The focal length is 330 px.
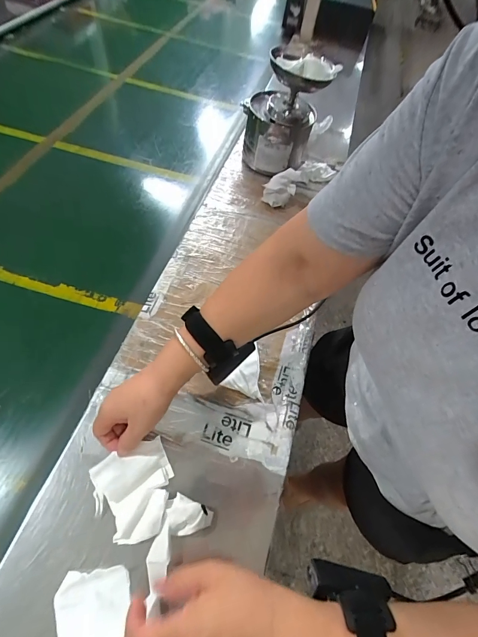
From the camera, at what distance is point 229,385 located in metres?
0.471

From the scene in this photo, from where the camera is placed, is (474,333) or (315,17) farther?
(315,17)

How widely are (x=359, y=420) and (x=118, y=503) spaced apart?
0.979ft

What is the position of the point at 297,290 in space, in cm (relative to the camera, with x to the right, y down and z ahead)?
(6.0, -2.9, 34.5)

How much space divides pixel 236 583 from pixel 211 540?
13.1 centimetres

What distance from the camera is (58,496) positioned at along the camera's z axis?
0.376m

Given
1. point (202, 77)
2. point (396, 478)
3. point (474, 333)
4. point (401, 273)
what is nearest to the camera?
point (474, 333)

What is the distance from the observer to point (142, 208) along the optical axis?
2.305 ft

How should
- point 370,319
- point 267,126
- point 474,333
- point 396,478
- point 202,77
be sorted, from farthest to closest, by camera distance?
point 202,77 → point 267,126 → point 396,478 → point 370,319 → point 474,333

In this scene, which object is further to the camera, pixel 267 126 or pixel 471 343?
pixel 267 126

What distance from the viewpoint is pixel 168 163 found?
796 mm

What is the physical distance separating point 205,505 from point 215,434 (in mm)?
82

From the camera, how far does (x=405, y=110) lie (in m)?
0.227

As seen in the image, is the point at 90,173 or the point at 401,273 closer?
the point at 401,273

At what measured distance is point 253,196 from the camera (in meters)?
0.716

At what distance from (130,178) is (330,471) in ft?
2.720

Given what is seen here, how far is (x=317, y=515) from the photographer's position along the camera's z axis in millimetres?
1060

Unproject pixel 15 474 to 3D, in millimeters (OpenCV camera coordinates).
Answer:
(-272, 190, 406)

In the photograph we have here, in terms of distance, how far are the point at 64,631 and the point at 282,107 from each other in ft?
2.798

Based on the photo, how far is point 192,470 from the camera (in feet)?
1.345

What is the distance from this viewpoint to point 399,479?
1.224 feet

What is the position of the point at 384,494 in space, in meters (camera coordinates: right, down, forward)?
(0.173, 0.209, 0.396)

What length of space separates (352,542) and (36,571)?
39.21 inches
